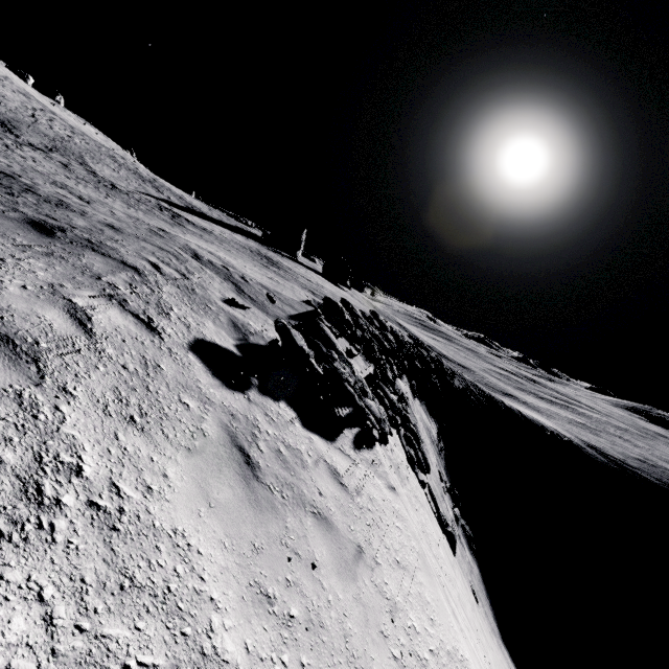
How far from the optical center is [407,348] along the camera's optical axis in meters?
28.8

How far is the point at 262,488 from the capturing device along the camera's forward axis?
4.09m

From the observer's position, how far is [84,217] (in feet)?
30.6

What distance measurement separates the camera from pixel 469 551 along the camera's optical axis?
792 inches

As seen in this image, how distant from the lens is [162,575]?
239cm

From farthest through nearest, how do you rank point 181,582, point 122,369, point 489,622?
point 489,622 → point 122,369 → point 181,582

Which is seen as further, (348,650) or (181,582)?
(348,650)

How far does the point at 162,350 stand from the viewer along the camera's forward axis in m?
4.62

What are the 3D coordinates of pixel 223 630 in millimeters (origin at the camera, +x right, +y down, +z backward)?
(-822, 2187, -2469)

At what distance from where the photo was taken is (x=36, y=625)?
1.66m

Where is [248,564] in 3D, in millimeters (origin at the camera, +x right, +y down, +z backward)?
(-816, 2182, -3166)

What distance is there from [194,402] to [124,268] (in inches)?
139

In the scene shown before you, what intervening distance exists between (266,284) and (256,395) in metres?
9.92

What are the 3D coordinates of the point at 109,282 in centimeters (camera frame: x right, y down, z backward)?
(-344, -79, -511)

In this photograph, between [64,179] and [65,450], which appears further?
[64,179]

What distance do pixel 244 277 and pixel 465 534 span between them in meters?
20.5

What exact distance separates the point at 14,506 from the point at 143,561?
2.92ft

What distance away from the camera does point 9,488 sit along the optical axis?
2.00 metres

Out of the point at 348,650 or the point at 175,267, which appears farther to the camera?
the point at 175,267

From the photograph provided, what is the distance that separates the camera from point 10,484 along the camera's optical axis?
202 centimetres

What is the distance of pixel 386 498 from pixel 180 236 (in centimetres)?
1595

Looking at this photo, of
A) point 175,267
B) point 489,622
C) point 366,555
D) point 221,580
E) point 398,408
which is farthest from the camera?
point 489,622

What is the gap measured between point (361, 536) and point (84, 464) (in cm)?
384
